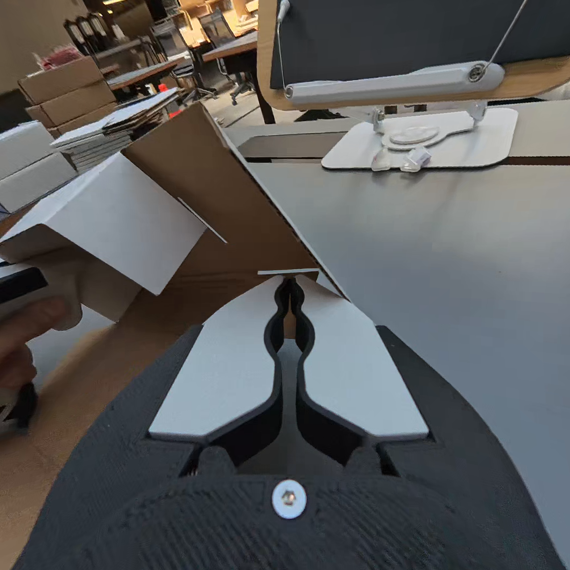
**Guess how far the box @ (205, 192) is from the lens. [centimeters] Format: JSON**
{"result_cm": 13.4}

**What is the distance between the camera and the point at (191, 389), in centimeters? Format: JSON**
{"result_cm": 7.3}

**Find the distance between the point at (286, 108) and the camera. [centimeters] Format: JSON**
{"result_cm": 37.0}

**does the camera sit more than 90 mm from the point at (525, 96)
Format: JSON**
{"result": true}

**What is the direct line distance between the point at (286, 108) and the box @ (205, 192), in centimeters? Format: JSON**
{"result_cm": 29.7}

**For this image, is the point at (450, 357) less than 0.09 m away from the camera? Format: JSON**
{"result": false}

